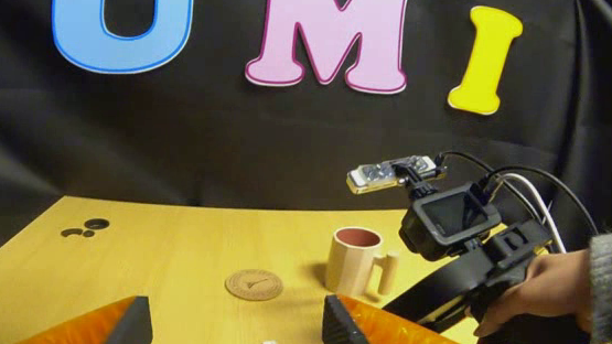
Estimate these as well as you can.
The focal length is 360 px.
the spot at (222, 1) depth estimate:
572mm
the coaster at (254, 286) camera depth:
520mm
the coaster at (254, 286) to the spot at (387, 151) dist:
460mm
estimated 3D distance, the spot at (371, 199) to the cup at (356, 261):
372mm
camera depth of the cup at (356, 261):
509mm
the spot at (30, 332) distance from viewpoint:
298mm
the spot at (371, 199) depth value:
864mm
